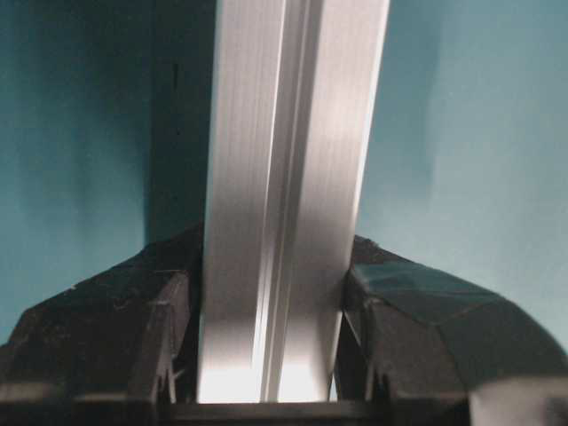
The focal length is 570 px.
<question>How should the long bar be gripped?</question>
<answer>Squeeze it firmly from both sides.</answer>
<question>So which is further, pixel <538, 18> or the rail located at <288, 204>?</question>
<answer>pixel <538, 18></answer>
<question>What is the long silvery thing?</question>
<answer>It looks like a metal rail or bar with a groove along its length.</answer>
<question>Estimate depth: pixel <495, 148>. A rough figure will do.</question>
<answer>15 cm</answer>
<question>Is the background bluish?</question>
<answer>Yes, the background is a blue-green colour.</answer>
